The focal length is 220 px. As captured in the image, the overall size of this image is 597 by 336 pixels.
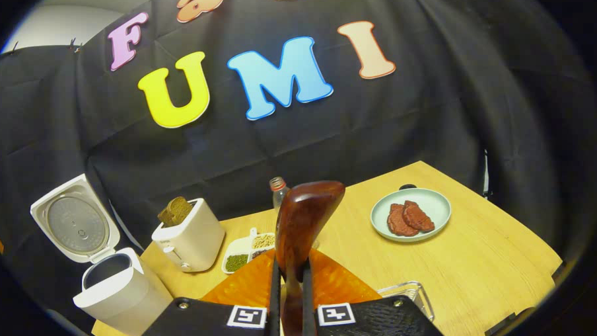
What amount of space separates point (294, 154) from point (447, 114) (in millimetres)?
672

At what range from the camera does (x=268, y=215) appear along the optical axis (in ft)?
2.351

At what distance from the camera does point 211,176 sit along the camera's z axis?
2.758 feet

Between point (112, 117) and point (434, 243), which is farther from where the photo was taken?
point (112, 117)

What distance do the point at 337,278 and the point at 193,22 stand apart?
102.3 centimetres

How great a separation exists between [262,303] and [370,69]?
84.5 centimetres

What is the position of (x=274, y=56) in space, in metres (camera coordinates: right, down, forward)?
(-0.086, -0.470, 0.688)

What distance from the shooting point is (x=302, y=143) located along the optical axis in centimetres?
80.7

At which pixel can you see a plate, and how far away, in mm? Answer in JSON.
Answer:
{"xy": [440, 215], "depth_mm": 421}

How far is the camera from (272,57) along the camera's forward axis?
690 mm

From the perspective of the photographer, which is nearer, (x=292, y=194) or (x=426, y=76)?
(x=292, y=194)

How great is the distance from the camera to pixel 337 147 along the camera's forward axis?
2.665 ft

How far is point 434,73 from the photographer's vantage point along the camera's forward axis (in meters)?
0.654

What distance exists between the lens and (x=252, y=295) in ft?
0.273

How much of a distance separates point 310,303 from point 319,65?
2.627 feet

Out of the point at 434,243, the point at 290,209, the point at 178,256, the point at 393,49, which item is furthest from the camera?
the point at 393,49

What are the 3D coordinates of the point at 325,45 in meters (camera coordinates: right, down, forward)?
(0.107, -0.517, 0.671)

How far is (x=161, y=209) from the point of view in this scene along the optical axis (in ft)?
2.859

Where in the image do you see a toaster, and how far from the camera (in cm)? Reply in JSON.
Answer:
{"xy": [192, 235], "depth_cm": 47.8}
